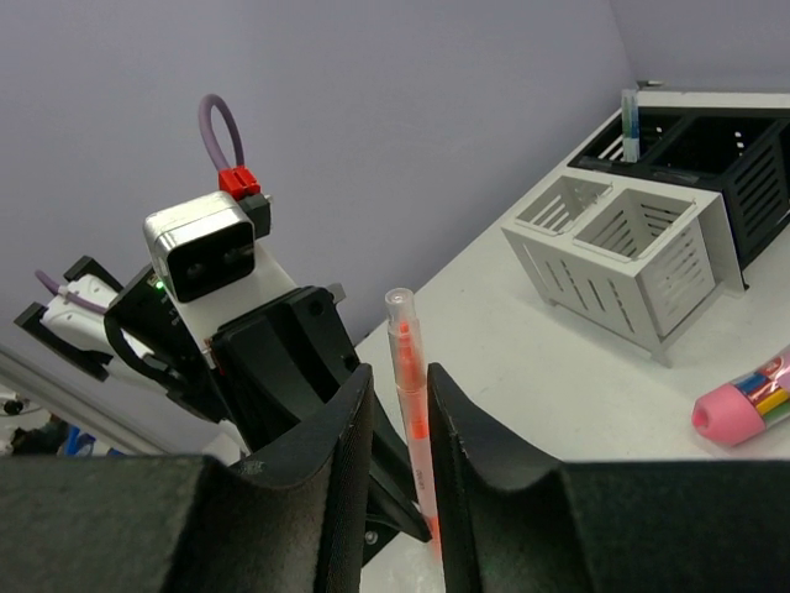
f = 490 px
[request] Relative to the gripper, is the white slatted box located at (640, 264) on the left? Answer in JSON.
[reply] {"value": false}
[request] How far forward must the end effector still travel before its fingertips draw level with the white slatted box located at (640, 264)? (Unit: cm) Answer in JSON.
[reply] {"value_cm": 19.6}
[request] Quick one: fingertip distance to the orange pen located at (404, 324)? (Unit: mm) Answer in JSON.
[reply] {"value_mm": 35}
